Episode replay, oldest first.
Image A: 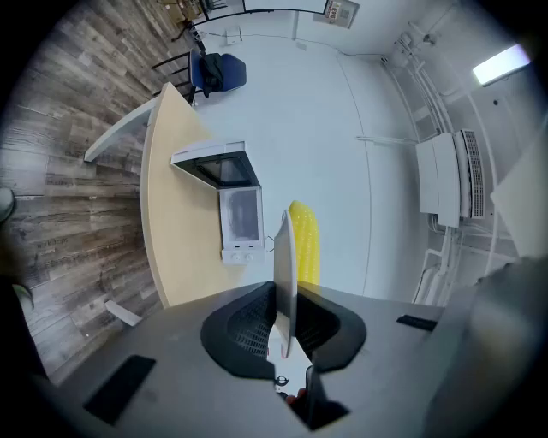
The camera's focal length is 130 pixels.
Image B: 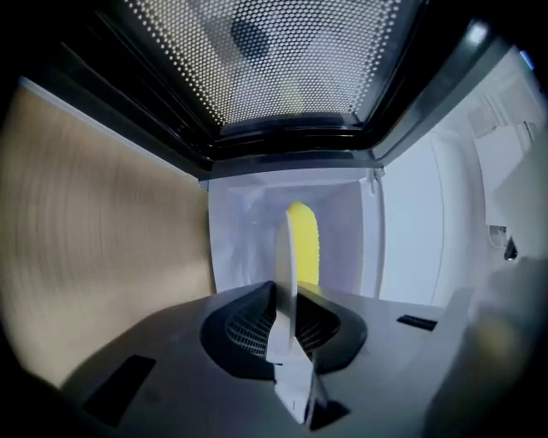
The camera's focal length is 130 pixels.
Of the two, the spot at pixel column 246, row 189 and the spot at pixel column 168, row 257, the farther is the spot at pixel column 246, row 189.
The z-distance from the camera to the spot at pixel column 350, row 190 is 147 millimetres.
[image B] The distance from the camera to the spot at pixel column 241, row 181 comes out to 148 millimetres.
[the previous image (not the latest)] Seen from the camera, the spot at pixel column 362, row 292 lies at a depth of 1295 millimetres.
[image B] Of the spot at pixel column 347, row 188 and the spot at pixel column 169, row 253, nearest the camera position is the spot at pixel column 169, row 253.
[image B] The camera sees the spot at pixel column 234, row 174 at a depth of 134 millimetres.
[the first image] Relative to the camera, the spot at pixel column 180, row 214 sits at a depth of 337 millimetres.
